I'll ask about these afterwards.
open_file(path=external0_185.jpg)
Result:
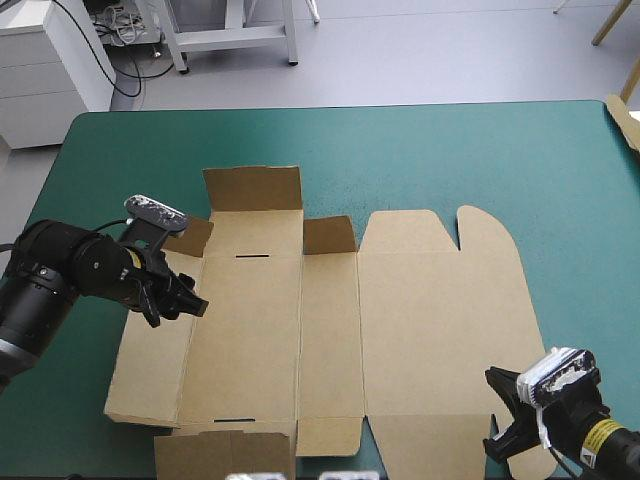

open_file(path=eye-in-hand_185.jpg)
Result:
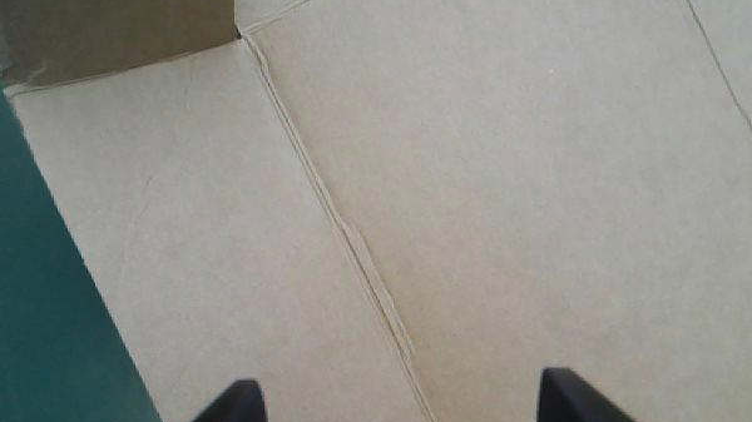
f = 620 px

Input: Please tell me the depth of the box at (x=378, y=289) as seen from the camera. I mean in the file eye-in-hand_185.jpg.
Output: 11.1 inches
